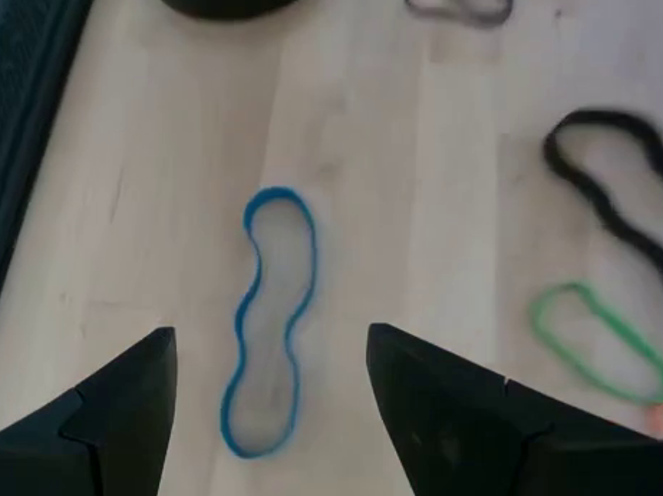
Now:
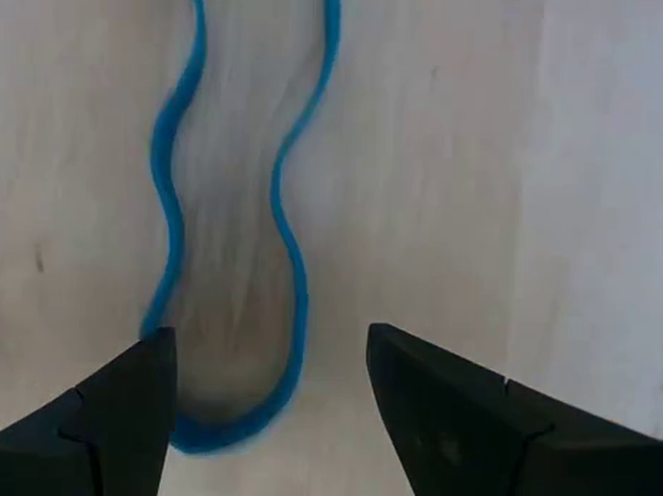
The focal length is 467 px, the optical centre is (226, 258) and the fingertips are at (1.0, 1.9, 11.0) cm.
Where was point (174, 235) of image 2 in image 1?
[241, 357]
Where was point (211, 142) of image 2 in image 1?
[261, 316]
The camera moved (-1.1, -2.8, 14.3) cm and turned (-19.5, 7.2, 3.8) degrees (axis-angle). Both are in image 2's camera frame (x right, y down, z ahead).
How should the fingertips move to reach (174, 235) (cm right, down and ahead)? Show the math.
Same point in image 1: (241, 357)
Lens distortion: small
Corrected for the turn = (241, 357) rotated by (19.5, -7.2, -3.8) degrees = (183, 197)
Disparity in y = 197 - 235 = -38 px
Pixels from centre = 197 - 258 = -61 px
Depth = (focal length * move down - pixels from centre * move ahead) / disparity = (467 * (-2.8) - (-61) * 14.3) / (-38) = (-1307.6 - (-872.3)) / (-38) = -435.3 / (-38) = 11.5 cm
Right of the camera = (x - centre x) * depth / focal length = (174 - 226) * 11.5 / 467 = -1.3 cm
Down from the camera = (y - centre y) * depth / focal length = (235 - 258) * 11.5 / 467 = -0.6 cm
From the fingertips = (right, down, depth) - fingertips = (-1.3, -0.6, 11.5) - (1.0, 1.9, 11.0) = (-2.3, -2.5, 0.5) cm
Would closing now pinch that exact spot? no
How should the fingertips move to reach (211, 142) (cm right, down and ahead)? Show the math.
Same point in image 1: (261, 316)
Lens distortion: small
Corrected for the turn = (261, 316) rotated by (19.5, -7.2, -3.8) degrees = (200, 155)
Disparity in y = 155 - 142 = 13 px
Pixels from centre = 155 - 258 = -103 px
Depth = (focal length * move down - pixels from centre * move ahead) / disparity = (467 * (-2.8) - (-103) * 14.3) / 13 = (-1307.6 - (-1472.9)) / 13 = 165.3 / 13 = 12.7 cm
Right of the camera = (x - centre x) * depth / focal length = (211 - 226) * 12.7 / 467 = -0.4 cm
Down from the camera = (y - centre y) * depth / focal length = (142 - 258) * 12.7 / 467 = -3.2 cm
From the fingertips = (right, down, depth) - fingertips = (-0.4, -3.2, 12.7) - (1.0, 1.9, 11.0) = (-1.4, -5.1, 1.7) cm
Would closing now pinch that exact spot? no
